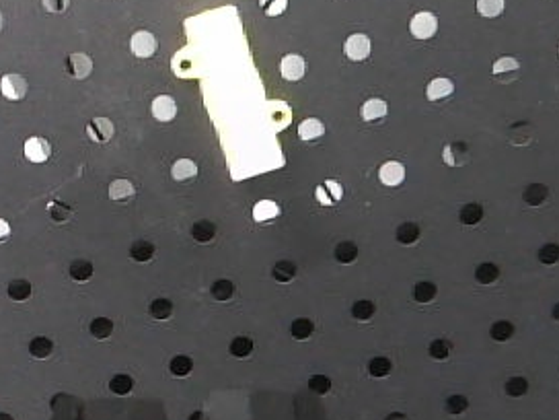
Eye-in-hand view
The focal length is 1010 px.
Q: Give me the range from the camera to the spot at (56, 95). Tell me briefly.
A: From where the picture was taken, the spot at (56, 95) is about 22.4cm away.
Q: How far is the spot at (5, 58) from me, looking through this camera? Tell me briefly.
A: From the lens, the spot at (5, 58) is about 22.1cm away.
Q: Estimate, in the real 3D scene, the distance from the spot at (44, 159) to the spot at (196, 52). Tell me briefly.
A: Measured point to point, the spot at (44, 159) and the spot at (196, 52) are 4.4cm apart.
